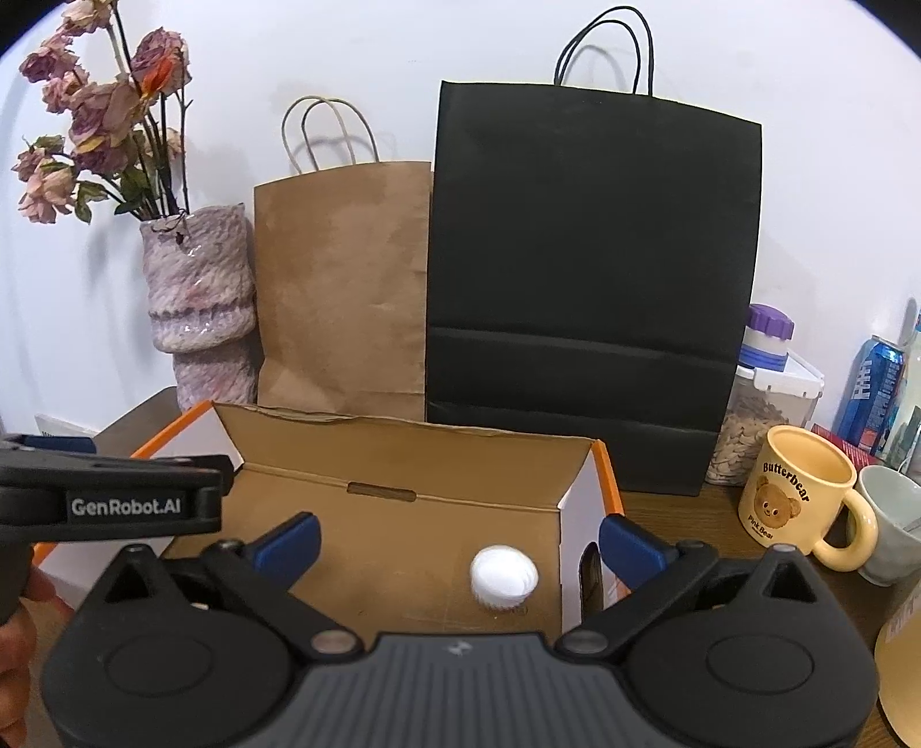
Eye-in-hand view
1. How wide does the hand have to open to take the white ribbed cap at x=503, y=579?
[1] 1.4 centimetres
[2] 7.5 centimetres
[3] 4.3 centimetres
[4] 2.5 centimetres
3
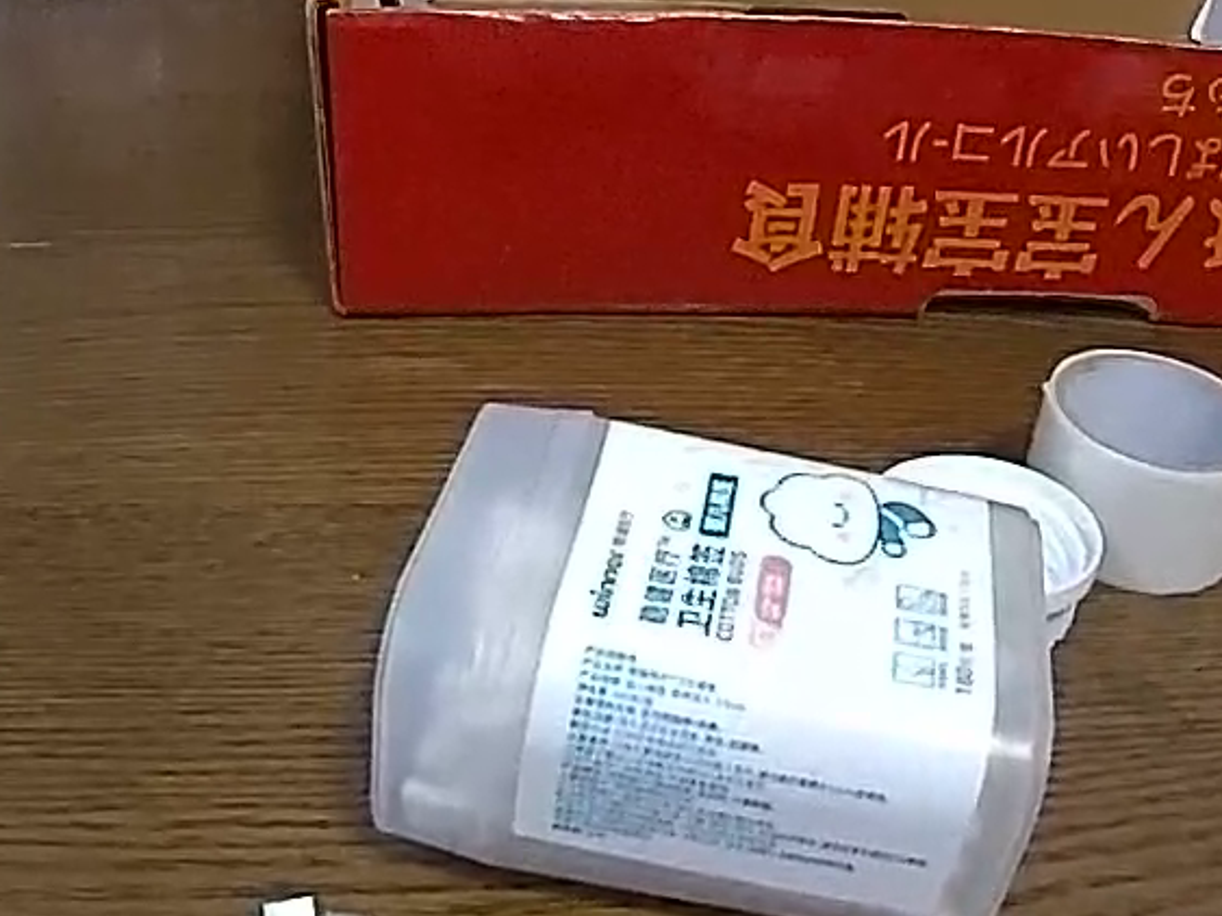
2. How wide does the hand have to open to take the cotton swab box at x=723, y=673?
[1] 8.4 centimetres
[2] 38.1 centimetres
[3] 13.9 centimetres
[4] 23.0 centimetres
1
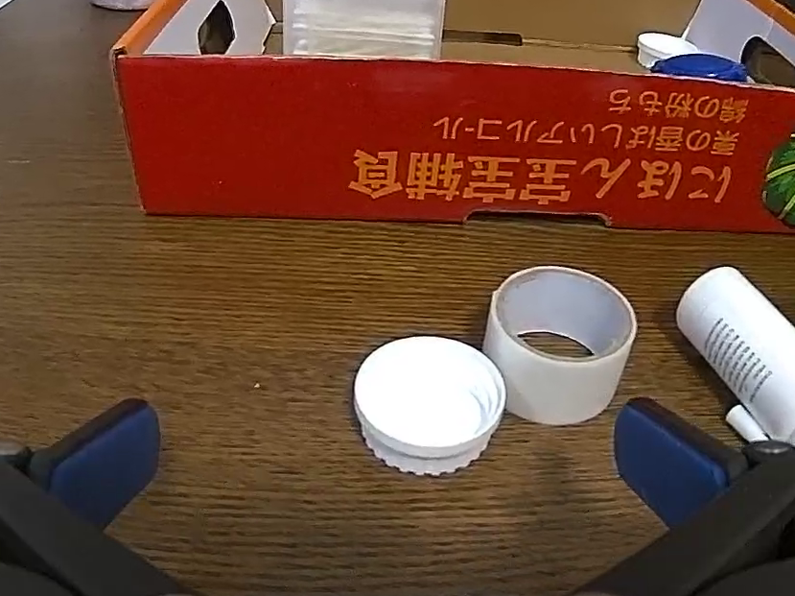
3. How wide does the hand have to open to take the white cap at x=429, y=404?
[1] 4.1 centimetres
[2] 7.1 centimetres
1
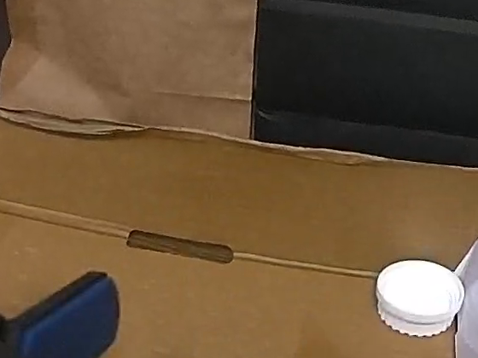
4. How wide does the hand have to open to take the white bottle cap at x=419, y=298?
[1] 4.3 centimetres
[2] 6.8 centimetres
1
